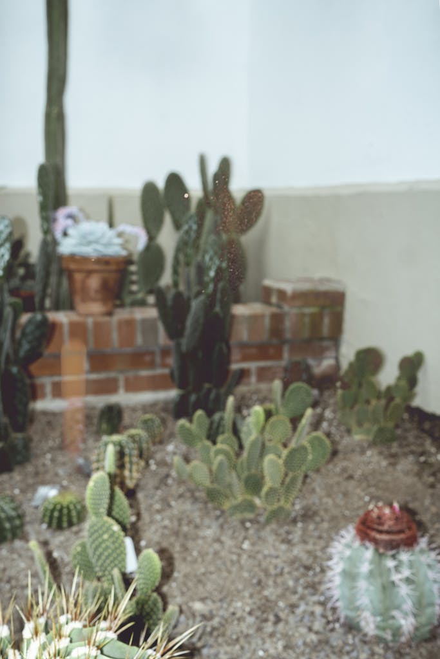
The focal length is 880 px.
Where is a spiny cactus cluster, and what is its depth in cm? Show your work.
Position in the image: (205, 286)
Edges: (191, 413), (223, 158)
Size in pixels = sqrt((223 - 191)^2 + (413 - 158)^2) = 257 px
True size: about 73.1 cm
Distance from the camera = focal length * true size / size in pixels = 880 * 73.1 / 257 = 250.3 cm
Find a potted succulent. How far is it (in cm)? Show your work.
Position in the image: (92, 265)
Edges: (87, 220), (98, 315)
Size in pixels = sqrt((98 - 87)^2 + (315 - 220)^2) = 96 px
True size: about 31.7 cm
Distance from the camera = focal length * true size / size in pixels = 880 * 31.7 / 96 = 290.6 cm
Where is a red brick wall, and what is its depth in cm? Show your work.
Position in the image: (149, 347)
Edges: (30, 368), (341, 324)
Size in pixels = sqrt((341 - 30)^2 + (368 - 324)^2) = 314 px
True size: about 97.3 cm
Distance from the camera = focal length * true size / size in pixels = 880 * 97.3 / 314 = 272.7 cm
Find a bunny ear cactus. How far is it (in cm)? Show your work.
Position in the image: (254, 458)
Edges: (180, 476), (326, 438)
Size in pixels = sqrt((326 - 180)^2 + (476 - 438)^2) = 151 px
True size: about 39.4 cm
Distance from the camera = focal length * true size / size in pixels = 880 * 39.4 / 151 = 229.6 cm
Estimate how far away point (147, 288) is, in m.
3.141
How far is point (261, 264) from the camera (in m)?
2.616
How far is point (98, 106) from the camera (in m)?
3.278
